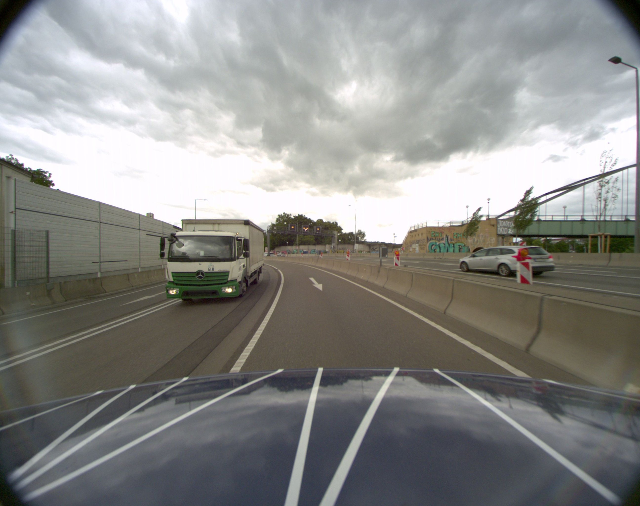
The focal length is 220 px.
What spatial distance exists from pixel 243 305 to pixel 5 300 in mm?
7878

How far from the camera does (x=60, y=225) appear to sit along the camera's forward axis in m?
10.5

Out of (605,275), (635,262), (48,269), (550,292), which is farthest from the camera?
(635,262)

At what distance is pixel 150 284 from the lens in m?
15.2

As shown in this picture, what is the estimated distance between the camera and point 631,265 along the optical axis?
12107mm

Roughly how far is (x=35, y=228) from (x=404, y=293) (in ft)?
49.5

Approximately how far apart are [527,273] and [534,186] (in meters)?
21.6

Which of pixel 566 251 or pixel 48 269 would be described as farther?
pixel 48 269

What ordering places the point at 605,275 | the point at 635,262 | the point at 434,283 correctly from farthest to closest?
1. the point at 635,262
2. the point at 605,275
3. the point at 434,283

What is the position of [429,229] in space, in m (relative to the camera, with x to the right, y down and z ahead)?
(15.60, -3.78, 32.31)

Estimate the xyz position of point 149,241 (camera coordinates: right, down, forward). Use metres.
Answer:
(-13.79, -1.11, 18.05)

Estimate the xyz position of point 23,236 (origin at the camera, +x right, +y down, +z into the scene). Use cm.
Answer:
(-1191, -76, 900)

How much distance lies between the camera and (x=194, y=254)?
8486 millimetres

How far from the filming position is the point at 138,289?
43.6 ft

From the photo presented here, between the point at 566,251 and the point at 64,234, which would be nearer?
the point at 566,251

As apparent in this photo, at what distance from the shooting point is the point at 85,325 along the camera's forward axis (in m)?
6.25

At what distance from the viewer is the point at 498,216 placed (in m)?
37.6

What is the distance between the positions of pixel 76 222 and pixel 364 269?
14.9m

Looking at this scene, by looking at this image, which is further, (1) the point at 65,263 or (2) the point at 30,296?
(1) the point at 65,263

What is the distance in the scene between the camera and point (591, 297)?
677 cm

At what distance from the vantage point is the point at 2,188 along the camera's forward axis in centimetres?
981

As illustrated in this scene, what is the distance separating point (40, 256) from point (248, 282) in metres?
9.06

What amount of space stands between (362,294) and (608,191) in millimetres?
18727
